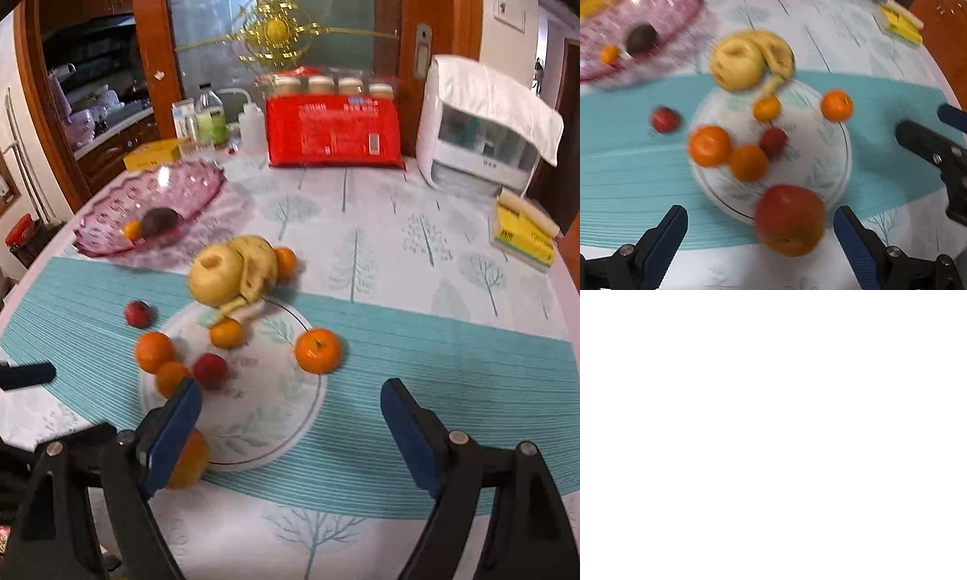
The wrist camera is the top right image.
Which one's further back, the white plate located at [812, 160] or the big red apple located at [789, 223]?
white plate
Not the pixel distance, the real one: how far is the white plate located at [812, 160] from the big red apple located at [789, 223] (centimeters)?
11
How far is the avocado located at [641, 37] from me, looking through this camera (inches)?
9
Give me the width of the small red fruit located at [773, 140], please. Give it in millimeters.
27
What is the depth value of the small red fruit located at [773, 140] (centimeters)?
21
